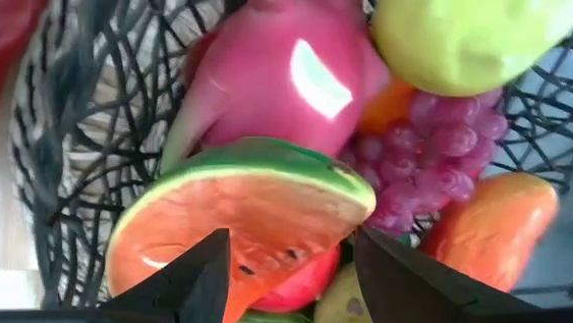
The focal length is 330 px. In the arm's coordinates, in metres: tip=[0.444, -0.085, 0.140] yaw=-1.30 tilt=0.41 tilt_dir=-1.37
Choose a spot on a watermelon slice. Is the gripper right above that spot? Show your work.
Watermelon slice: at (236, 220)
Going straight down, the gripper lands at: (281, 230)
Offset right in the picture ≈ -0.013 m
Offset up in the picture ≈ 0.003 m
Picture right, in the arm's axes = (cos(yaw), sin(yaw)) = (cos(-1.30), sin(-1.30)) = (0.267, -0.964)
Picture up, in the arm's axes = (-sin(yaw), cos(yaw)) = (0.964, 0.267)
Move = offset right * picture right + offset up * picture up = -0.013 * (0.267, -0.964) + 0.003 * (0.964, 0.267) = (-0.001, 0.013) m
Target = tip + move = (0.444, -0.085) + (-0.001, 0.013) = (0.443, -0.072) m
Distance to move = sqrt((-0.001)^2 + 0.013^2) = 0.013 m
Lined up (within 0.02 m)? 0.013 < 0.02, so yes
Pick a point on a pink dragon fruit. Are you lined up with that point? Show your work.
Pink dragon fruit: at (282, 75)
Going straight down, the gripper lands at: (281, 230)
Offset right in the picture ≈ 0.018 m
Offset up in the picture ≈ 0.049 m
Picture right, in the arm's axes = (cos(yaw), sin(yaw)) = (cos(-1.30), sin(-1.30)) = (0.267, -0.964)
Picture up, in the arm's axes = (-sin(yaw), cos(yaw)) = (0.964, 0.267)
Move = offset right * picture right + offset up * picture up = 0.018 * (0.267, -0.964) + 0.049 * (0.964, 0.267) = (0.052, -0.004) m
Target = tip + move = (0.444, -0.085) + (0.052, -0.004) = (0.496, -0.089) m
Distance to move = sqrt(0.052^2 + (-0.004)^2) = 0.052 m
Lined up (within 0.02 m)? 0.052 >= 0.02, so no
